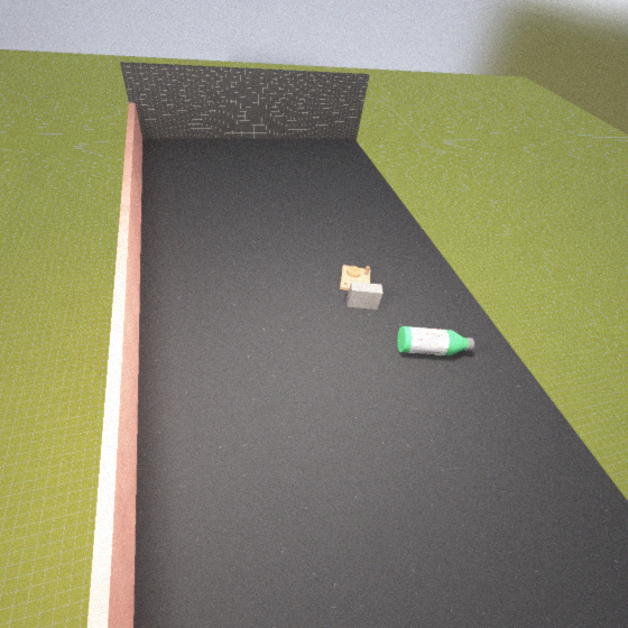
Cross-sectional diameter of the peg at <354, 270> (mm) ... 37
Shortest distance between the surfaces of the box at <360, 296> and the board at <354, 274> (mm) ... 23
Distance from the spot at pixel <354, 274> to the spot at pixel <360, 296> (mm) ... 109
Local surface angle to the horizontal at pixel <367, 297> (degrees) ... 89
